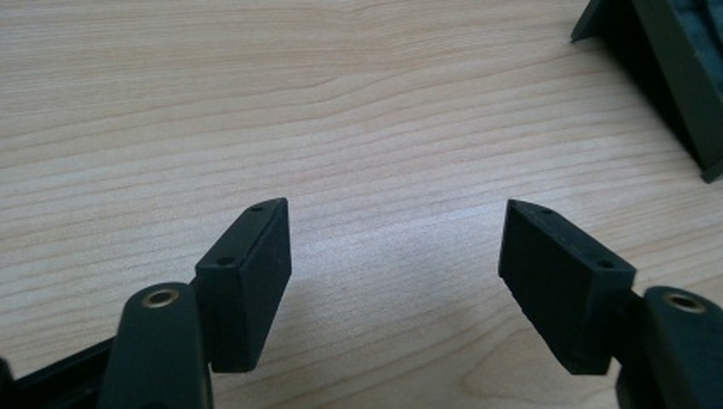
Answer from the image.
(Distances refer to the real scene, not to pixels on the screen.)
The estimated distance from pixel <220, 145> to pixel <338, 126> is 4.7 cm.
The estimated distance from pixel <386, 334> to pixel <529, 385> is 4.5 cm.
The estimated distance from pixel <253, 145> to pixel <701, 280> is 16.9 cm.
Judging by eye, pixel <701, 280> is 12.8 cm from the camera.
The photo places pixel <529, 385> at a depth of 10.9 cm.
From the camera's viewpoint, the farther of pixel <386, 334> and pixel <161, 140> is pixel <161, 140>.
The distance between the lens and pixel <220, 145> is 14.4 cm.
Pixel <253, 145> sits 14.5 cm from the camera.
